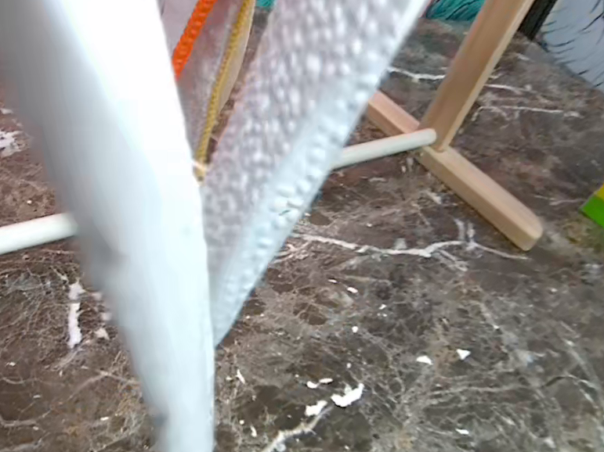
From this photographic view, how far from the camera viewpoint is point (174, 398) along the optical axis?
0.201 ft

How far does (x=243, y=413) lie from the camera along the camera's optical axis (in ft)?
0.825

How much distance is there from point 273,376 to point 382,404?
2.29 inches

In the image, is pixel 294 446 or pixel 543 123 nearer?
pixel 294 446

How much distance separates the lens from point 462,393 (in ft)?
1.015

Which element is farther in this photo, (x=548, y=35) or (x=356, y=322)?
(x=548, y=35)

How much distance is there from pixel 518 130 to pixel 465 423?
371mm

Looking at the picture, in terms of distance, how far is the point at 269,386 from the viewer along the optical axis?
0.268 metres

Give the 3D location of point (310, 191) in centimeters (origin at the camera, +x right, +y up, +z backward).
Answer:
(0.0, 0.4, -7.0)

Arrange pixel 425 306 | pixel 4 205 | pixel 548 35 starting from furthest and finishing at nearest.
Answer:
pixel 548 35, pixel 425 306, pixel 4 205

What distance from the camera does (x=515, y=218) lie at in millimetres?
433

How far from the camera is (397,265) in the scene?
370 millimetres

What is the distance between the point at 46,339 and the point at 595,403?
1.013ft

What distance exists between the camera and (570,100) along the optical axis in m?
0.689

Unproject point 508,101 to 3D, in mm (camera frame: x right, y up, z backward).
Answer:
(219, 129, -636)

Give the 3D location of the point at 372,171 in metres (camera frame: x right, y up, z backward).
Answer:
(0.052, 0.041, -0.445)

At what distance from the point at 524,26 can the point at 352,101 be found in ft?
3.083

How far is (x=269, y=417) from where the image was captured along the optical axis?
255mm

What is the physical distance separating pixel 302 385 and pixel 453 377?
0.092 m

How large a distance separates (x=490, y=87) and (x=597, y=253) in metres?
0.255

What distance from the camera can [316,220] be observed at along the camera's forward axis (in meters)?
0.375

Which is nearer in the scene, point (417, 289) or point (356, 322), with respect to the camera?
point (356, 322)

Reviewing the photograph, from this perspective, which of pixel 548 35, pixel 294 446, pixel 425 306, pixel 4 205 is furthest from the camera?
pixel 548 35
